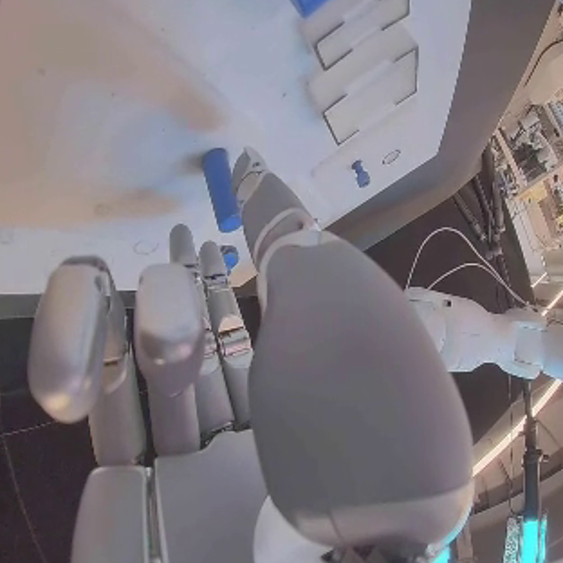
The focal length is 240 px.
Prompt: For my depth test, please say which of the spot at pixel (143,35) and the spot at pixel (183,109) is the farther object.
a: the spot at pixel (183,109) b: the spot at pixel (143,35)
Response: a

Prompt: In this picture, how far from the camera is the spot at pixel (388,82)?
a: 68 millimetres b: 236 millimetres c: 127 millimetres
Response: c

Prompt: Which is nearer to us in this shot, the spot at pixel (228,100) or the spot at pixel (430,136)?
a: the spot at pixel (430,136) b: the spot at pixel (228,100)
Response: b

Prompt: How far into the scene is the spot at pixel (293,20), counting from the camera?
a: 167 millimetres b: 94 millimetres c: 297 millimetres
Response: b

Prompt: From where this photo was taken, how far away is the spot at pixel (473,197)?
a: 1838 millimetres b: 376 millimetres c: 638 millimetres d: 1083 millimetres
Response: c

